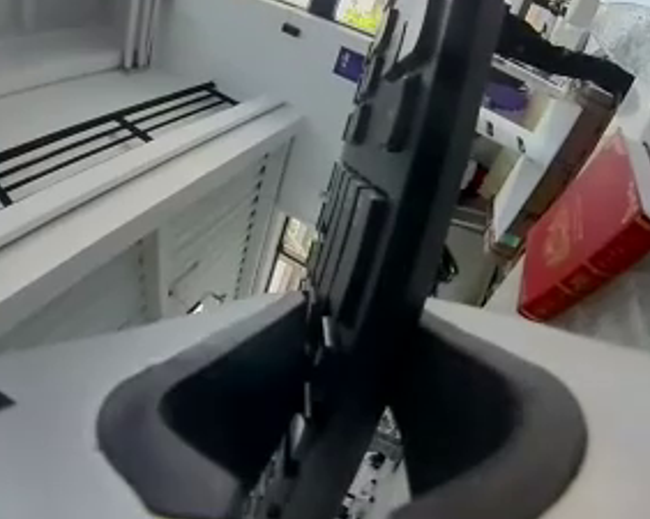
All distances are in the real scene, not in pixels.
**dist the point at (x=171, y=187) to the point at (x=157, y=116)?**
1.10 m.

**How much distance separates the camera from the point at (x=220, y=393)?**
0.08 m.

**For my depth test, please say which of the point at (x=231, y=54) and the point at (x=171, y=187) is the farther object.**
The point at (x=231, y=54).

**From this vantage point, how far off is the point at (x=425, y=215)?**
0.07 m.

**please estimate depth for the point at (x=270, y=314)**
0.10 m.

